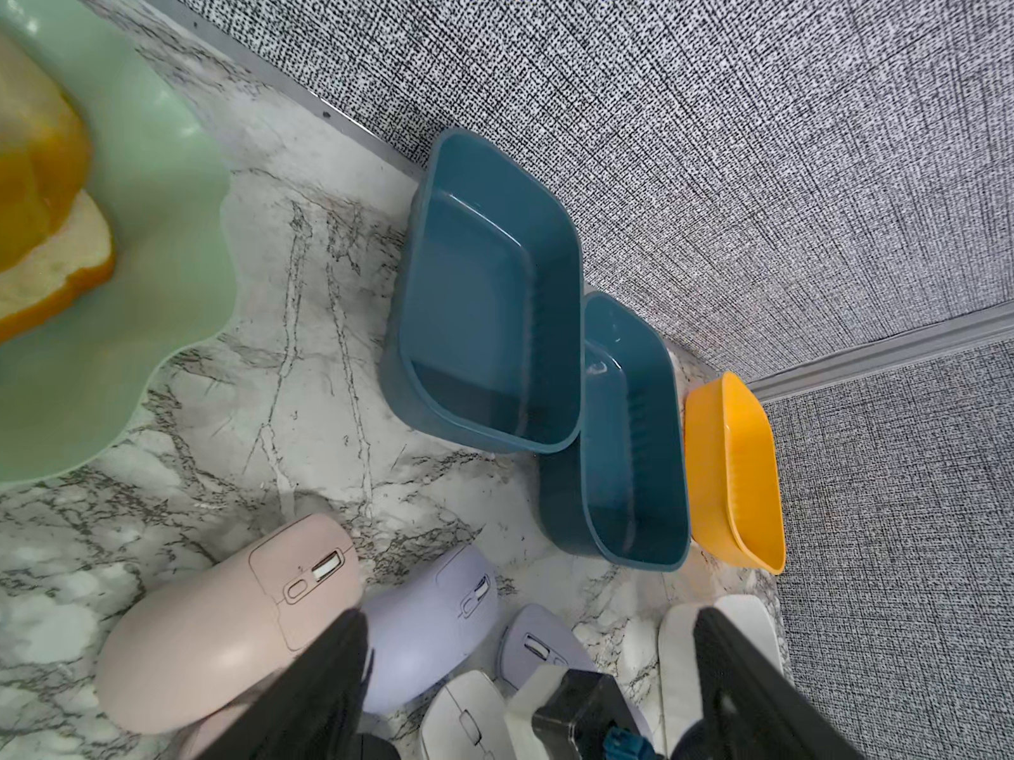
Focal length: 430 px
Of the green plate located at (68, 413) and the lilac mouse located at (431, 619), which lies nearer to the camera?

The green plate.

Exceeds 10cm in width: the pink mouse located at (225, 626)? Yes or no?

No.

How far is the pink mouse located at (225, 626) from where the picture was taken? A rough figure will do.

19cm.

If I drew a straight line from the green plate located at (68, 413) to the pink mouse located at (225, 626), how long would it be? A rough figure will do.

10cm.

